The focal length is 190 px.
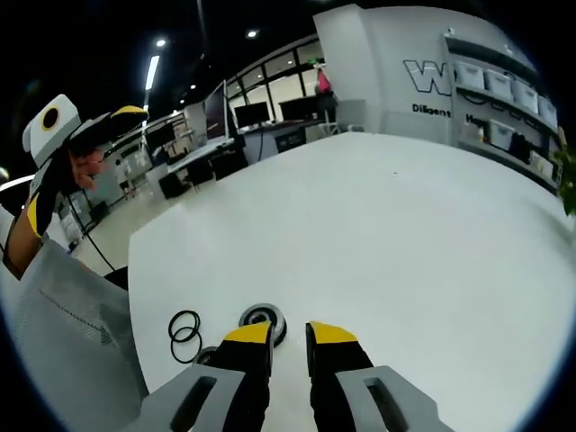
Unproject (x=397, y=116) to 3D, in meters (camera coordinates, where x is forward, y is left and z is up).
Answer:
(0.859, -0.639, 0.672)

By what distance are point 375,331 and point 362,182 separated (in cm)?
32.0

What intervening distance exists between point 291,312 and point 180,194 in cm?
352.8

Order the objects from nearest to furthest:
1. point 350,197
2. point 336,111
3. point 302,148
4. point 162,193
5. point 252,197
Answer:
point 350,197
point 252,197
point 302,148
point 336,111
point 162,193

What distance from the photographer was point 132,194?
349.4 centimetres

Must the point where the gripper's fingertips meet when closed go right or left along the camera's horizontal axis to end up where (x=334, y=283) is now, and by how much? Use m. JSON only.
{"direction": "right", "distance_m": 0.043}

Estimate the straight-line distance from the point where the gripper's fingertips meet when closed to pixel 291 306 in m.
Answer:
0.059

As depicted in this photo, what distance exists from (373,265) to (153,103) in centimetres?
497.4

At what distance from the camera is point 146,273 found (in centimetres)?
26.3

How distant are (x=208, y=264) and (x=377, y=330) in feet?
0.766

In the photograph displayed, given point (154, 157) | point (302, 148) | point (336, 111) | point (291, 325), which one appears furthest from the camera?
point (154, 157)

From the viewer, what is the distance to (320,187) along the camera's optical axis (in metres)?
0.394

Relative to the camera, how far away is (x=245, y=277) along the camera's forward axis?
0.226 m

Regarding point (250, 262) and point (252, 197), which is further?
point (252, 197)

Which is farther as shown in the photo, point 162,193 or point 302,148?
point 162,193

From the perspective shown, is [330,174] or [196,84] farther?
[196,84]

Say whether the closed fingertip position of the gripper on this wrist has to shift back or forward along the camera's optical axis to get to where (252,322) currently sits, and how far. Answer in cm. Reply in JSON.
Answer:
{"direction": "forward", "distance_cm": 2.5}

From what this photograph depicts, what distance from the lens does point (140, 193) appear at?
3618 millimetres

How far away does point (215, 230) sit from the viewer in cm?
33.0

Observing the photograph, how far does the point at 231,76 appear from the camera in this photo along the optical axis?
3166 mm

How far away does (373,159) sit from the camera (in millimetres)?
499

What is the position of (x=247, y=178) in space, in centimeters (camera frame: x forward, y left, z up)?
(53.5, 12.4, 14.7)

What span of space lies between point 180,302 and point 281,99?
3998 mm

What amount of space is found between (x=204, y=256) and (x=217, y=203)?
19.2cm

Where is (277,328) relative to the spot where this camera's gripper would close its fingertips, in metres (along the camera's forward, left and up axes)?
(0.019, 0.015, -0.022)

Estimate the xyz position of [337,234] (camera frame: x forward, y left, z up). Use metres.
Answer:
(0.260, -0.065, -0.008)

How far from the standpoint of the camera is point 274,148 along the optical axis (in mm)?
1975
